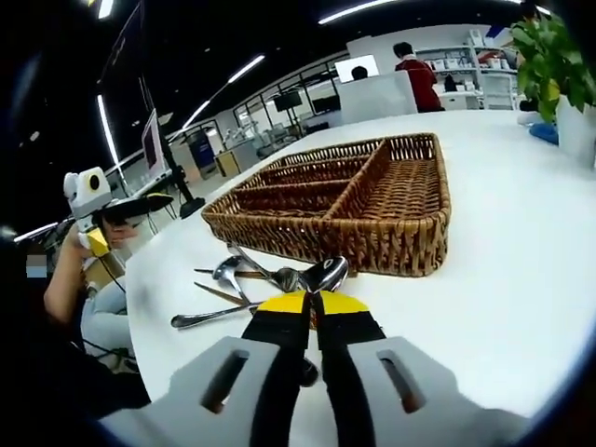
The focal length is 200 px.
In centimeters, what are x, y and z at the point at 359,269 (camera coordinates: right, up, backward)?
(4.4, -5.3, -16.1)

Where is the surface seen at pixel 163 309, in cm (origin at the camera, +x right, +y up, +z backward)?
(-19.4, -13.5, -18.4)

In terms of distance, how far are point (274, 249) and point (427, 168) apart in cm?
25.8

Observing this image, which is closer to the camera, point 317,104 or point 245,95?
point 317,104

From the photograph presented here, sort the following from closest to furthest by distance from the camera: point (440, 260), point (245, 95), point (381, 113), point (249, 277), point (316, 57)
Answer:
point (440, 260)
point (249, 277)
point (381, 113)
point (316, 57)
point (245, 95)

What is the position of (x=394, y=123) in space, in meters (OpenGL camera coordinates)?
(0.356, 0.352, -0.712)

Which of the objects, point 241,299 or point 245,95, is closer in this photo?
point 241,299

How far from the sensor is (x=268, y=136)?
5.10 m

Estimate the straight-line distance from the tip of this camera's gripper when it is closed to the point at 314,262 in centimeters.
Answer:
6.4

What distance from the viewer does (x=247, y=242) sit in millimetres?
251

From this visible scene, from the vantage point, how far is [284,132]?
16.618 ft

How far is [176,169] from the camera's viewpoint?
709mm

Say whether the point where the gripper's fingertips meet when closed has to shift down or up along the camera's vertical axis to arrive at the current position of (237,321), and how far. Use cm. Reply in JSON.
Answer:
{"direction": "down", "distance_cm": 4.8}

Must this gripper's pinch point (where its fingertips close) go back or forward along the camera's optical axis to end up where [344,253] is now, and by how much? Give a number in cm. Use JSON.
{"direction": "forward", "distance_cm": 3.3}

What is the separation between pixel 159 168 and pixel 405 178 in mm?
764

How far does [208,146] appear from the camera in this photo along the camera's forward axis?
5317 mm

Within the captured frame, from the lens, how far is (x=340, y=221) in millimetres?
146

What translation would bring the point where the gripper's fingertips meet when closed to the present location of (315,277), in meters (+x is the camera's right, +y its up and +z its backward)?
(-0.006, 0.004, -0.013)

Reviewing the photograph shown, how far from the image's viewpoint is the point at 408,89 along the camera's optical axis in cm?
80.0

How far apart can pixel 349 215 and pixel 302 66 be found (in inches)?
224.71

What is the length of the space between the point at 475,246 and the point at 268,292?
0.647 feet

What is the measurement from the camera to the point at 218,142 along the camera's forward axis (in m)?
5.53

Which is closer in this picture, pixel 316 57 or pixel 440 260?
pixel 440 260

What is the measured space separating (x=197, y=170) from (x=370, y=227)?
249.43 inches

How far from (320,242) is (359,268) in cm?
4.1

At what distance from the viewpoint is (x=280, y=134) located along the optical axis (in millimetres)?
5074

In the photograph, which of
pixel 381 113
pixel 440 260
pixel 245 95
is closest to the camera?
pixel 440 260
